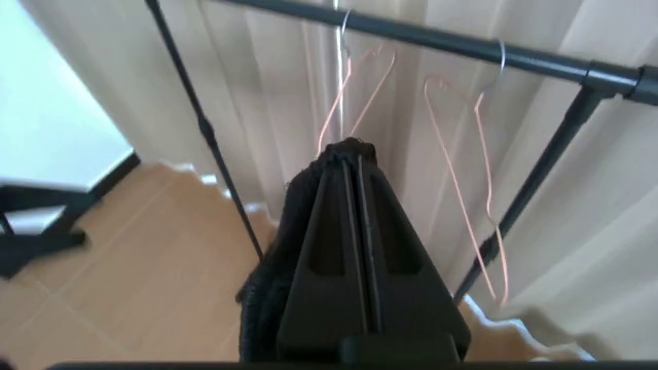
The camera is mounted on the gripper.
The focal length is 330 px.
The depth of the surface at (469, 15) is 55 centimetres.
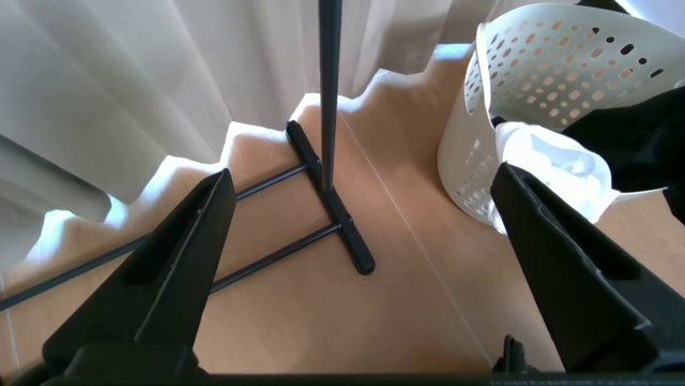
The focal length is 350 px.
The depth of the surface at (361, 301) is 77 centimetres.
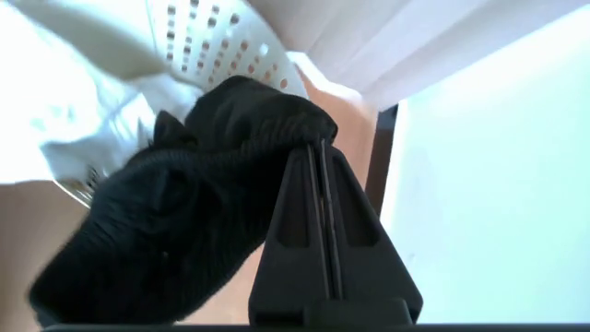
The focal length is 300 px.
The depth of the surface at (486, 50) is 64 centimetres.
